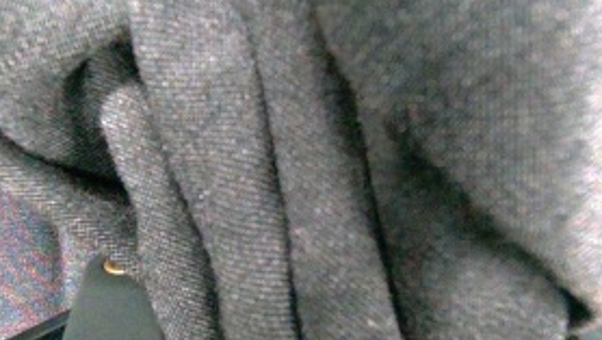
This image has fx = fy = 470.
Q: Please tell me the depth of the point at <384, 96> as seen from the camera. I need it in cm.
A: 5.7
Q: Find the distance between the point at <334, 141> and the camera. I need it in cm.
A: 6.1
Q: depth of the point at <144, 150>
I need it in cm.
A: 6.7
